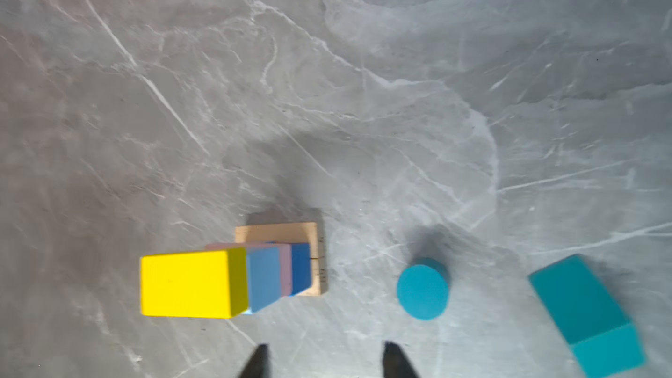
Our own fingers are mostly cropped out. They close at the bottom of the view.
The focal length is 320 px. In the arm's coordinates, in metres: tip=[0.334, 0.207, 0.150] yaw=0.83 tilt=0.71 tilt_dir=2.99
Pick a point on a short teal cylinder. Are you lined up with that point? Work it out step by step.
Short teal cylinder: pixel (423, 292)
Going straight down, the gripper lands at: (399, 287)
Gap right in the image ≈ 0.014 m
Gap up in the image ≈ -0.001 m
Image right, in the arm's axes = (cos(yaw), sin(yaw)) = (cos(0.83), sin(0.83)) = (0.675, 0.738)
Image up, in the arm's axes = (-sin(yaw), cos(yaw)) = (-0.738, 0.675)
Move = gap right × image right + gap up × image up = 0.014 × (0.675, 0.738) + (-0.001) × (-0.738, 0.675) = (0.010, 0.010) m
Target = tip + move = (0.334, 0.207) + (0.010, 0.010) = (0.344, 0.217) m
Length of the move = √(0.010² + 0.010²) = 0.014 m
Lined up (within 0.02 m)? 0.014 < 0.02, so yes
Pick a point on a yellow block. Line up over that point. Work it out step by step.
Yellow block: pixel (191, 283)
Going straight down, the gripper lands at: (399, 287)
Gap right in the image ≈ -0.087 m
Gap up in the image ≈ 0.010 m
Image right, in the arm's axes = (cos(yaw), sin(yaw)) = (cos(0.83), sin(0.83)) = (0.675, 0.738)
Image up, in the arm's axes = (-sin(yaw), cos(yaw)) = (-0.738, 0.675)
Move = gap right × image right + gap up × image up = -0.087 × (0.675, 0.738) + 0.010 × (-0.738, 0.675) = (-0.066, -0.057) m
Target = tip + move = (0.334, 0.207) + (-0.066, -0.057) = (0.268, 0.150) m
Length of the move = √((-0.066)² + (-0.057)²) = 0.087 m
Lined up already (within 0.02 m)? 0.087 ≥ 0.02, so no
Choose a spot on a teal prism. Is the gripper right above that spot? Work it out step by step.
Teal prism: pixel (583, 311)
Going straight down, the gripper lands at: (399, 287)
Gap right in the image ≈ 0.092 m
Gap up in the image ≈ -0.006 m
Image right, in the arm's axes = (cos(yaw), sin(yaw)) = (cos(0.83), sin(0.83)) = (0.675, 0.738)
Image up, in the arm's axes = (-sin(yaw), cos(yaw)) = (-0.738, 0.675)
Move = gap right × image right + gap up × image up = 0.092 × (0.675, 0.738) + (-0.006) × (-0.738, 0.675) = (0.067, 0.064) m
Target = tip + move = (0.334, 0.207) + (0.067, 0.064) = (0.401, 0.271) m
Length of the move = √(0.067² + 0.064²) = 0.093 m
Lined up (within 0.02 m)? 0.093 ≥ 0.02, so no
